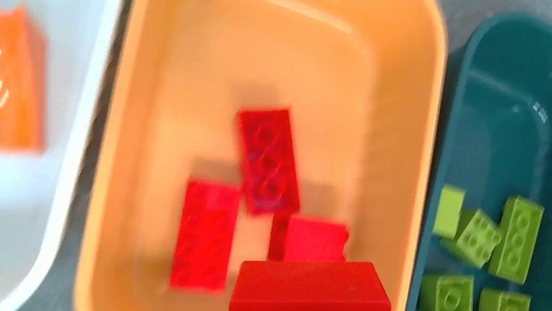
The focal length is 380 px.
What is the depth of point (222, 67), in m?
0.24
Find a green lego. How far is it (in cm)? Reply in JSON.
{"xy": [519, 224], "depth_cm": 31.4}
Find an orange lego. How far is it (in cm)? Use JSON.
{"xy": [22, 41], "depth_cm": 17.6}
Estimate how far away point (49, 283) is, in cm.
21.1
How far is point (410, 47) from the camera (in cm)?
23.4
